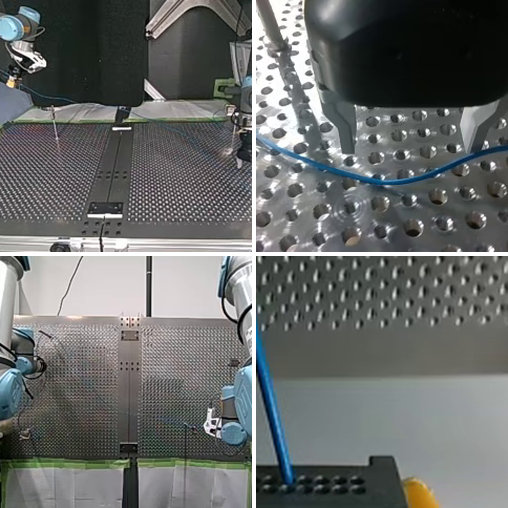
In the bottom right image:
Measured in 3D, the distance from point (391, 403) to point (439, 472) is 13.6 cm.
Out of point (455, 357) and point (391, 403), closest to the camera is point (455, 357).
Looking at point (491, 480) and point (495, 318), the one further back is point (491, 480).
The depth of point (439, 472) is 95.1 cm.
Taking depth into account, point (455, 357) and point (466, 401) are 47.5 cm apart.
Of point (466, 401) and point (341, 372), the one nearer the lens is point (341, 372).
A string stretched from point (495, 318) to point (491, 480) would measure 52.6 cm.
